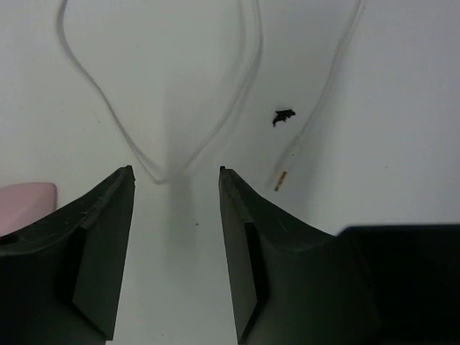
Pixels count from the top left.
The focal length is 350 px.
the pink-and-blue cat-ear headset at column 3, row 210 approach depth from fingertips ... 31 mm
the pink-and-blue cat-ear headset at column 3, row 210 lateral position vs fingertips ... left by 123 mm
